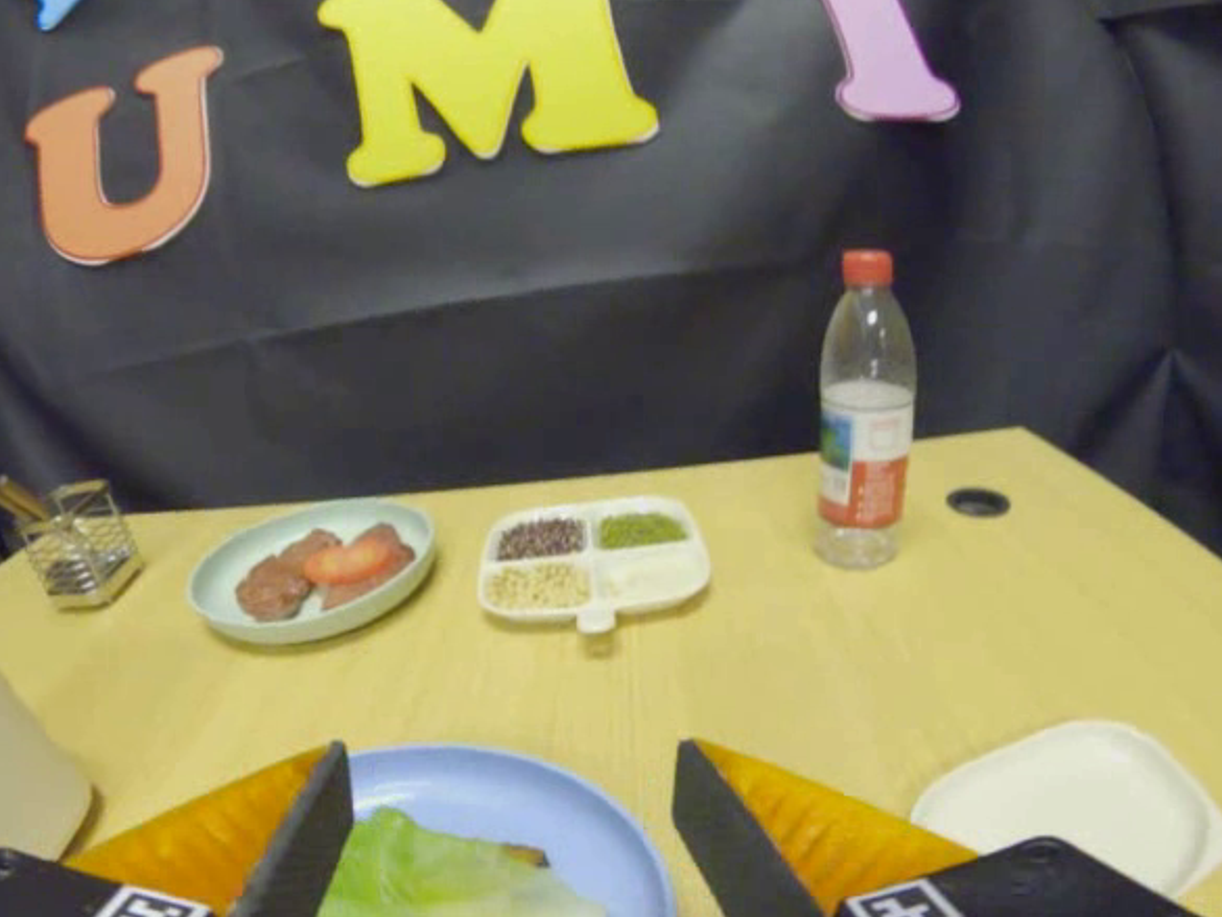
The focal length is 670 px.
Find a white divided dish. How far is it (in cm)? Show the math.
Location: (644, 577)
Edges: (477, 580), (708, 554)
Span in the image = sqrt((708 - 477)^2 + (580 - 554)^2) = 232 px
True span ≈ 16.3 cm
Distance = focal length * true span / span in the image = 670 * 16.3 / 232 = 47.1 cm
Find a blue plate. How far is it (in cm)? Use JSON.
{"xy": [477, 792], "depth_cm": 25.7}
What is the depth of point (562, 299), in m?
0.726
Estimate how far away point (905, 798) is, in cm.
21.8
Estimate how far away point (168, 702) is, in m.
0.366
